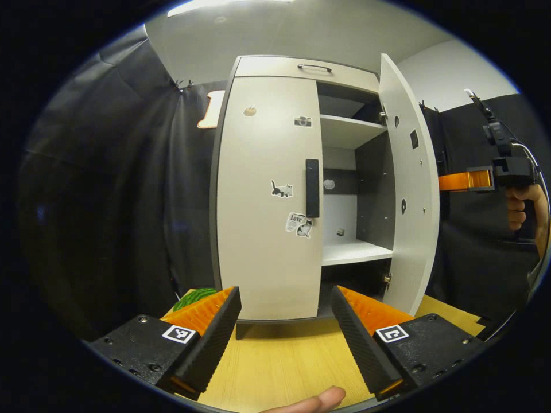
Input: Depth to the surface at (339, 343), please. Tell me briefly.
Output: The depth of the surface at (339, 343) is 416 millimetres.
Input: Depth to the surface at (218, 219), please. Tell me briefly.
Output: The depth of the surface at (218, 219) is 403 millimetres.
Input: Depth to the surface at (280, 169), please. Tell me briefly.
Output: The depth of the surface at (280, 169) is 409 millimetres.
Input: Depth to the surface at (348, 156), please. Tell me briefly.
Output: The depth of the surface at (348, 156) is 709 millimetres.
